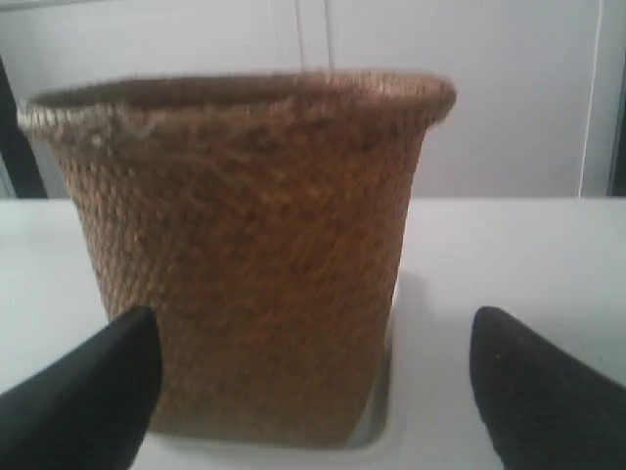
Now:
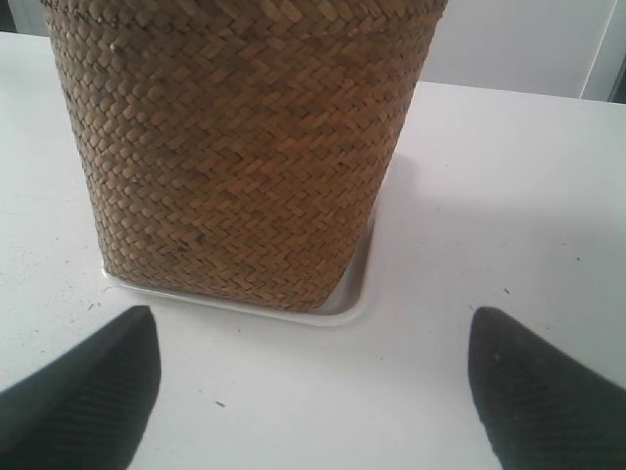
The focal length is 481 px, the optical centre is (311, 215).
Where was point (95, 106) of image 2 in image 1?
[122, 283]
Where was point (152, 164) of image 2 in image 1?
[173, 327]
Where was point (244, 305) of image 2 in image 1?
[270, 447]
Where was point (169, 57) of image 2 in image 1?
[184, 240]
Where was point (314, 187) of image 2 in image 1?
[323, 329]
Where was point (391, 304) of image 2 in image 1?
[416, 430]
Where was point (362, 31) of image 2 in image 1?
[346, 199]
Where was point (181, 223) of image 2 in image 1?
[203, 376]
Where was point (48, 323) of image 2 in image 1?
out of view
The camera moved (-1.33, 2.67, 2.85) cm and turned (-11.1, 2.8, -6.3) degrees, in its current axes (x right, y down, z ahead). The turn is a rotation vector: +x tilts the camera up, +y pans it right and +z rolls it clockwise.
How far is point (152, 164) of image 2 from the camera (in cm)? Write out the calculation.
Same point in image 1: (173, 327)
Lens distortion: small
Corrected for the turn = (173, 327) rotated by (11.1, -2.8, 6.3) degrees = (144, 216)
Disparity in y = 216 − 164 = 52 px
Pixels from centre = 216 − 215 = 1 px
Depth = (focal length × move down − pixels from centre × move ahead) / disparity = (481 × 2.67 − 1 × 2.85) / 52 = (1284.27 − 2.85) / 52 = 1281.42 / 52 = 24.6 cm
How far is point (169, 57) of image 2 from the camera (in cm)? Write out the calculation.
Same point in image 1: (184, 240)
Lens distortion: small
Corrected for the turn = (184, 240) rotated by (11.1, -2.8, 6.3) degrees = (160, 130)
Disparity in y = 130 − 57 = 73 px
Pixels from centre = 130 − 215 = -85 px
Depth = (focal length × move down − pixels from centre × move ahead) / disparity = (481 × 2.67 − (-85) × 2.85) / 73 = (1284.27 − (-242.25)) / 73 = 1526.52 / 73 = 20.9 cm
